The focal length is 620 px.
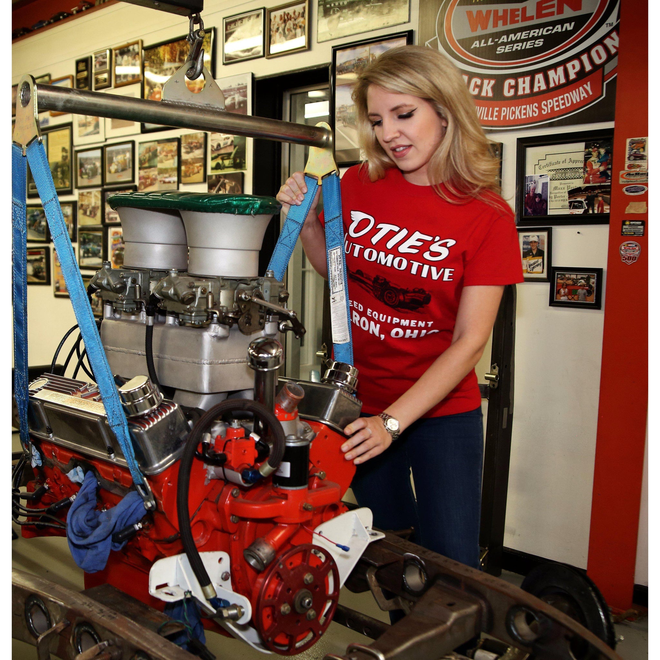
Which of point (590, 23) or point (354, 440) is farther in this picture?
point (590, 23)

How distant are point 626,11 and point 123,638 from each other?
8.90 ft

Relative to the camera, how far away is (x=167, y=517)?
124 cm

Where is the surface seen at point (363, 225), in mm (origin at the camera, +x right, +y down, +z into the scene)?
(93, -291, 1735)

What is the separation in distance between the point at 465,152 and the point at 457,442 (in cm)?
77

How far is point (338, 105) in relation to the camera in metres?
3.52

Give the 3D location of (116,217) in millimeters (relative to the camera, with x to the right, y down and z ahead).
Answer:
(-1784, -941, 5211)

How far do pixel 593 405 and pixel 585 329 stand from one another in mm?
342

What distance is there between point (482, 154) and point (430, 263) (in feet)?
1.09

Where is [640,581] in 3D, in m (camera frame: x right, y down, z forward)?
(1.36, 1.10, 2.73)

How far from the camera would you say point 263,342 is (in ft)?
4.12

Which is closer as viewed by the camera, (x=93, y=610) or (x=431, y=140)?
(x=93, y=610)

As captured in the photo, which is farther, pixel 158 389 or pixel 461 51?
pixel 461 51

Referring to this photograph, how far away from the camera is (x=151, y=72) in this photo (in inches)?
189

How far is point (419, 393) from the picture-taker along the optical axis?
1494mm

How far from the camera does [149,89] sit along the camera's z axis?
4.85 m

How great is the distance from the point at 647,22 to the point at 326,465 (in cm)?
209

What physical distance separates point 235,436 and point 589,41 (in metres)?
2.43

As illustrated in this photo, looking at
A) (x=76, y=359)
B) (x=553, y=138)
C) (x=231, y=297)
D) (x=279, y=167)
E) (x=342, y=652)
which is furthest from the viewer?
(x=76, y=359)

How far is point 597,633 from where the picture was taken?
1.31 meters

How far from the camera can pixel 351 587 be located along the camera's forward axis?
1598mm

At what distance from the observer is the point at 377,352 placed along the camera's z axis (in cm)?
174

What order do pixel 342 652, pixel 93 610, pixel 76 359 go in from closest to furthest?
pixel 93 610 < pixel 342 652 < pixel 76 359
